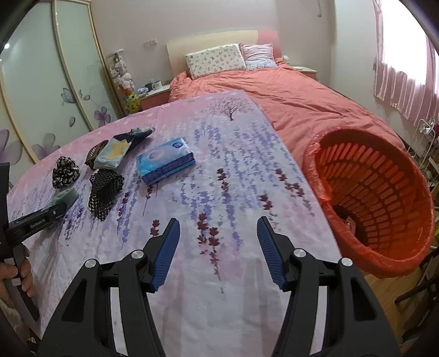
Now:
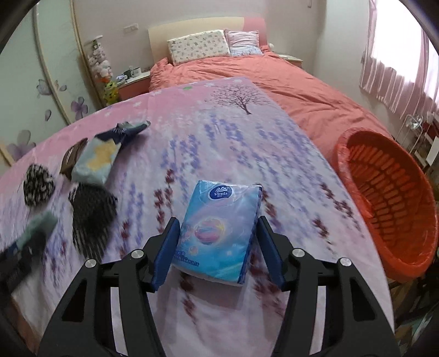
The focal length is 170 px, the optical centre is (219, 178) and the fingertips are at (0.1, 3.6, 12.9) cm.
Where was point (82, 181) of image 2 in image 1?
[101, 167]
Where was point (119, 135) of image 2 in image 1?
[130, 136]
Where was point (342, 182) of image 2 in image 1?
[301, 169]
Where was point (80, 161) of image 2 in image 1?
[101, 154]
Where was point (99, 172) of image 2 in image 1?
[114, 160]
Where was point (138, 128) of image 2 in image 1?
[146, 133]
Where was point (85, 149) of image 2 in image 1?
[105, 146]
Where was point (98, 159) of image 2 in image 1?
[114, 152]
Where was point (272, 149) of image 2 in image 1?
[241, 145]
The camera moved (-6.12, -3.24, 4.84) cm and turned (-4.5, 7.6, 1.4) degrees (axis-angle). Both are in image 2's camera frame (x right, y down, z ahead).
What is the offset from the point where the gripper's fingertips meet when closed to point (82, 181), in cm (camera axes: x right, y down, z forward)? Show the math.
Same point in image 1: (101, 167)
Lens distortion: too large to triangulate
Estimated depth ≈ 14.0 cm
Right of the camera ≈ -14.9 cm
Down from the camera ≈ 0.3 cm
Offset = (right, down, depth) - fingertips = (-14.9, 0.3, 14.0) - (0.1, 3.6, 12.9) = (-15.0, -3.3, 1.1) cm
Between the fingers? no
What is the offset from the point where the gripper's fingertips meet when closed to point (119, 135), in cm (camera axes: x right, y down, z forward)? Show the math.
Same point in image 1: (130, 136)
Lens distortion: too large to triangulate
Estimated depth ≈ 17.2 cm
Right of the camera ≈ -11.9 cm
Down from the camera ≈ -5.2 cm
Offset = (right, down, depth) - fingertips = (-11.9, -5.2, 17.2) - (0.1, 3.6, 12.9) = (-12.0, -8.8, 4.3) cm
Between the fingers? no
